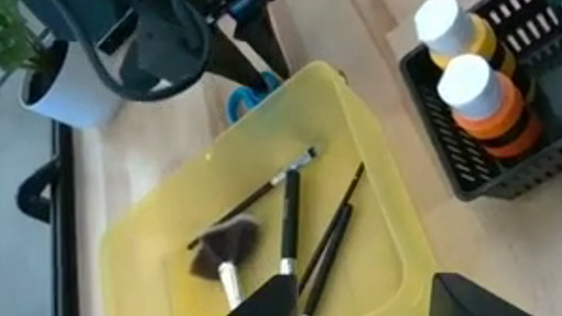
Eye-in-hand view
Tell me the distance from the viewpoint to pixel <438, 46>. In cm, please.
32 centimetres from the camera.
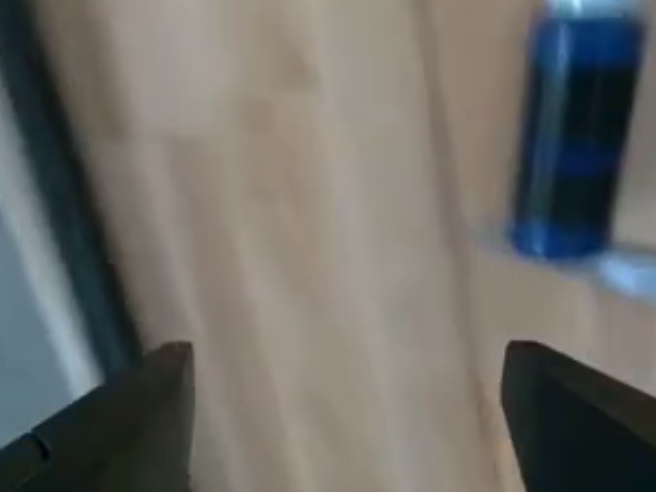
Tell me the distance from the viewpoint to pixel <474, 457>. In cm, please.
30 centimetres from the camera.
